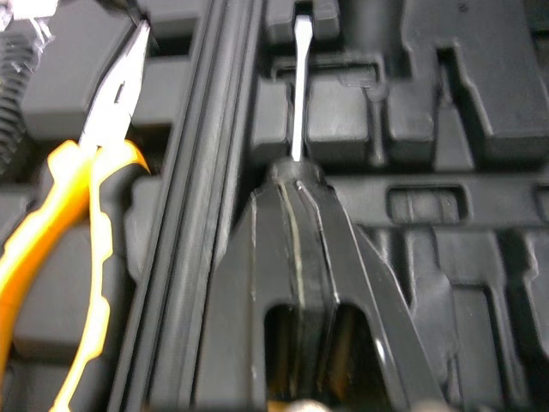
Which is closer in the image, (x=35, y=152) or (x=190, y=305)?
(x=190, y=305)

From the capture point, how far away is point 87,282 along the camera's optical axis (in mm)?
95

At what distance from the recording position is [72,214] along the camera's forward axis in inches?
4.22

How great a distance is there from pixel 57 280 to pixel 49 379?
0.089 ft

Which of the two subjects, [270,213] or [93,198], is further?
[93,198]

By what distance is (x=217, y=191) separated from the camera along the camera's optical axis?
95mm

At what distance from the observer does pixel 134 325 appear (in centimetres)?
8.1

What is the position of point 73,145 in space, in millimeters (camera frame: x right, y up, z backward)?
(-72, 21, -120)

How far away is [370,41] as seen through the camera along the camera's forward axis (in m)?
0.130

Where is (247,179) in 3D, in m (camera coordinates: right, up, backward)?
(-0.008, 0.008, -0.102)

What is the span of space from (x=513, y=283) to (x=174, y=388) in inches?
3.34

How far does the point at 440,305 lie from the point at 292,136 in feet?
0.210

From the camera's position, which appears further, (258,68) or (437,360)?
(258,68)

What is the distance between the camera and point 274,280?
0.189 feet

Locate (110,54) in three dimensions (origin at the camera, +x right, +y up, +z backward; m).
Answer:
(-0.069, 0.063, -0.140)

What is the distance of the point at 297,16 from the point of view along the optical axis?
13.4 cm

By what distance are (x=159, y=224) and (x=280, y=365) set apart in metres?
0.052

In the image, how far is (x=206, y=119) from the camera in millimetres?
110

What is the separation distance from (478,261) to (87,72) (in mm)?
156

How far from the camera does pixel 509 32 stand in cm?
11.5

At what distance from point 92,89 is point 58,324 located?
0.291ft
